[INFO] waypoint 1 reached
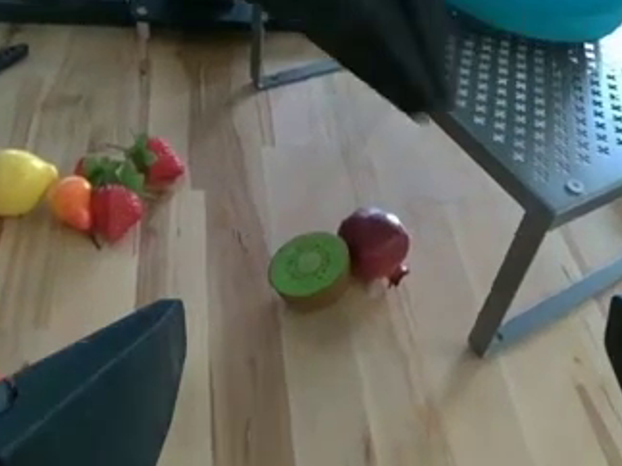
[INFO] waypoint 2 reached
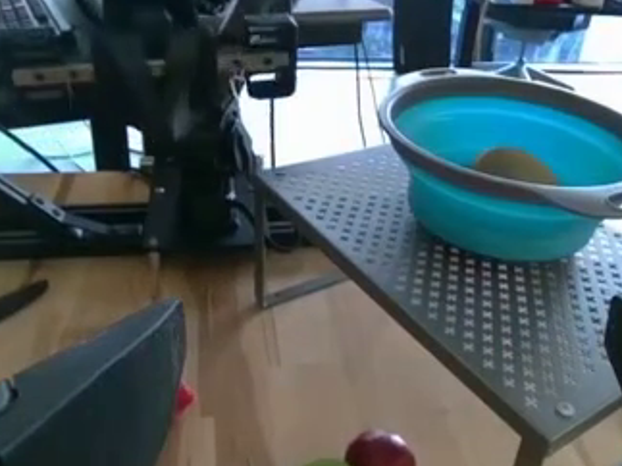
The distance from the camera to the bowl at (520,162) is 45.1 cm.
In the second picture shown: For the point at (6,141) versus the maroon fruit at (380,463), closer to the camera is the maroon fruit at (380,463).
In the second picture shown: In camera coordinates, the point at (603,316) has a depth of 38.3 cm.
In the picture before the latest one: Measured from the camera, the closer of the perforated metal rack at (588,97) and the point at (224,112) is the perforated metal rack at (588,97).
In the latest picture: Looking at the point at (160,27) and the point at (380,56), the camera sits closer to the point at (160,27).
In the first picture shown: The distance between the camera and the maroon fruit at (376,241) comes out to 39.5 cm.
